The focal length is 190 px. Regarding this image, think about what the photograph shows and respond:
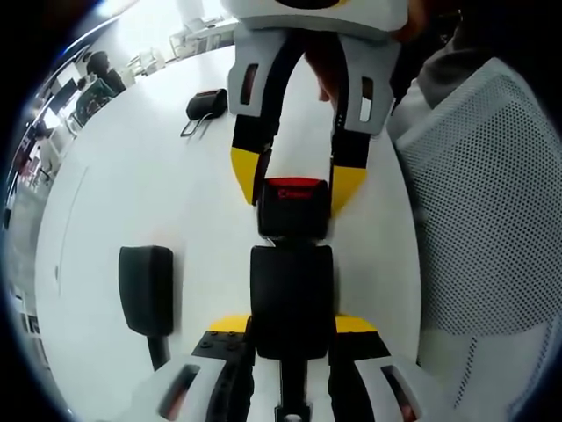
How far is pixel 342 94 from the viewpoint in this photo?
8.2cm

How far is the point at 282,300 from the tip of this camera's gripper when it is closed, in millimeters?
25

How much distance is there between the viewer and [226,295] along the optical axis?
0.424 feet

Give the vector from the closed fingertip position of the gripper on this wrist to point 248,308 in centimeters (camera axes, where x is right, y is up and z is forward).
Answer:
(-3.4, -0.4, 1.1)

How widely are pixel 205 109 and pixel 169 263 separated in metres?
0.181

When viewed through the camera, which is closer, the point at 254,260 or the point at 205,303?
the point at 254,260

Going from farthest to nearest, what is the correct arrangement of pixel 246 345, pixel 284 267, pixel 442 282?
pixel 442 282
pixel 284 267
pixel 246 345

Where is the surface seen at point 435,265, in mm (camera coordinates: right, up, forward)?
(140, -39, 135)

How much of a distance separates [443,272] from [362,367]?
0.140 m

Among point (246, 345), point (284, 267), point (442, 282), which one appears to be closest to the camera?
point (246, 345)

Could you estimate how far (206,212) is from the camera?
15.1 centimetres

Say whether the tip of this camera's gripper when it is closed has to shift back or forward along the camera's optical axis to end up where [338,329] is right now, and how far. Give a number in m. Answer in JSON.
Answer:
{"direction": "back", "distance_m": 0.033}

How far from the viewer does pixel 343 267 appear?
13.5 centimetres

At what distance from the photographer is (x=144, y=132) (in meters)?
0.198

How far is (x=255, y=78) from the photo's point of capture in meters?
0.083

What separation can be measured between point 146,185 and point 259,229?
157 millimetres

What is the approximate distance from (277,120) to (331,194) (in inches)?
2.48

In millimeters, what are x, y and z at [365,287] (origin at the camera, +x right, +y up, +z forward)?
(59, -49, 130)

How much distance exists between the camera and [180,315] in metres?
0.123

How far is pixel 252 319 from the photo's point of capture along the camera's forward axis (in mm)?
95

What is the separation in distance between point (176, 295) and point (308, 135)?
19.7cm

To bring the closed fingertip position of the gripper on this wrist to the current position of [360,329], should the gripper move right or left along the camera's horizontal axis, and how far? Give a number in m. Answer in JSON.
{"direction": "right", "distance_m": 0.032}

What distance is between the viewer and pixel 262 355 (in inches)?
3.64

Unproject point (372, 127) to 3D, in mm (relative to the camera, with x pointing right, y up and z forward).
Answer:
(47, 55, 88)

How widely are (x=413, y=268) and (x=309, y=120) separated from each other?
0.602 feet

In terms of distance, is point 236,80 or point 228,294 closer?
point 236,80

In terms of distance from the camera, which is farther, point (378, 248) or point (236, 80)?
point (378, 248)
